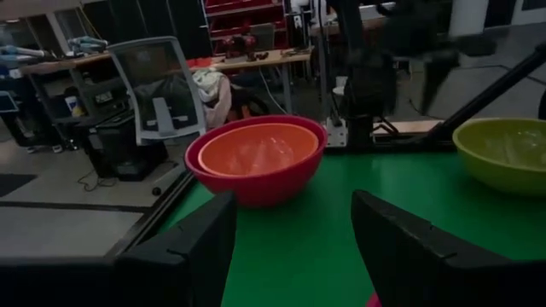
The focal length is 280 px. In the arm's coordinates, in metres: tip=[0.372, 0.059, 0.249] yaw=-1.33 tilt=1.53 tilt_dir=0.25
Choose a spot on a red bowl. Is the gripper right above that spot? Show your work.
Red bowl: pixel (262, 191)
Where the gripper would land: below the picture
Gap right in the picture ≈ -0.051 m
Gap up in the picture ≈ 0.275 m
Picture right, in the arm's axes = (cos(yaw), sin(yaw)) = (cos(-1.33), sin(-1.33)) = (0.238, -0.971)
Picture up, in the arm's axes = (-sin(yaw), cos(yaw)) = (0.971, 0.238)
Move = gap right × picture right + gap up × picture up = -0.051 × (0.238, -0.971) + 0.275 × (0.971, 0.238) = (0.255, 0.115) m
New position = tip + move = (0.372, 0.059) + (0.255, 0.115) = (0.627, 0.174) m
Length of the move = √(0.255² + 0.115²) = 0.280 m
Lined up (within 0.02 m)? 0.280 ≥ 0.02, so no
